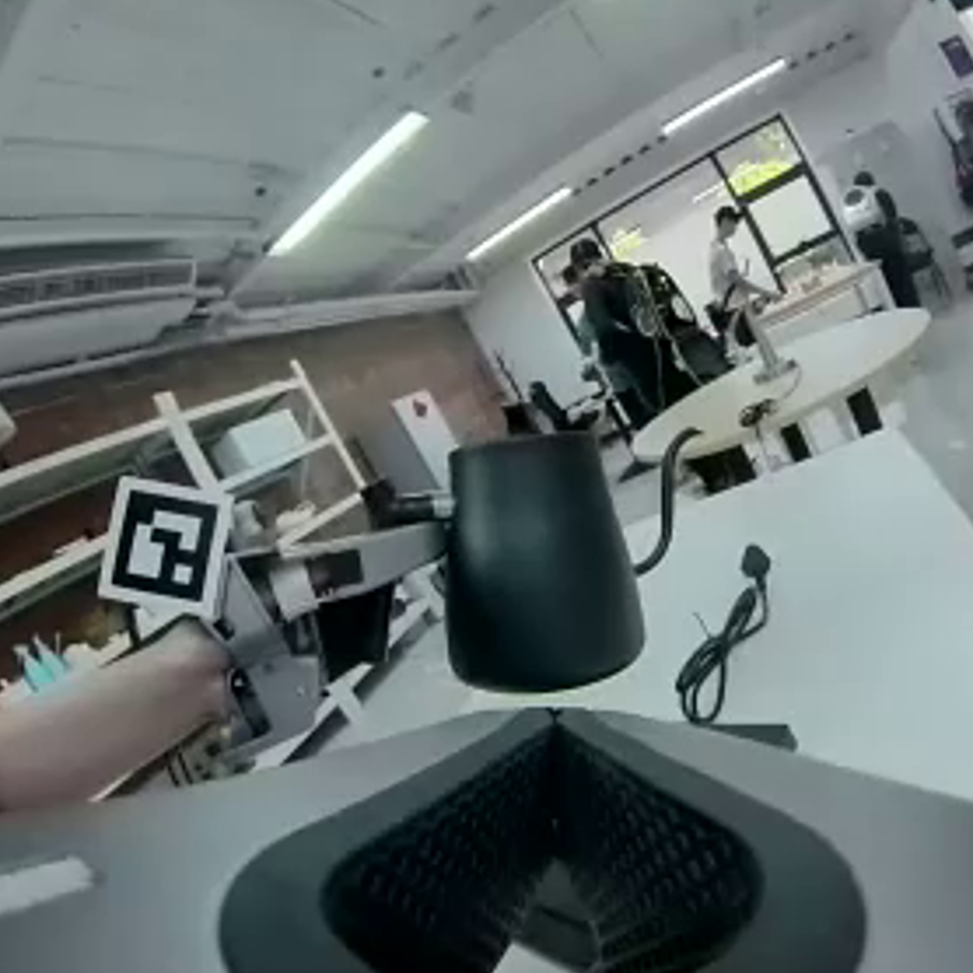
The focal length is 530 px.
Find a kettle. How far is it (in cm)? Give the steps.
Pixel: (537, 558)
Endpoints: (446, 576), (626, 553)
Apparent size = √((626 − 446)² + (576 − 553)²) = 181 px
True size ≈ 11.1 cm
Depth = focal length × true size ÷ apparent size = 530 × 11.1 ÷ 181 = 32.5 cm
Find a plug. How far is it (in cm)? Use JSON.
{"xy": [757, 565], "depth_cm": 54.7}
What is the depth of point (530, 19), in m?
2.226
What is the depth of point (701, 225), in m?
5.068
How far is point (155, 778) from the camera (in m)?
2.000
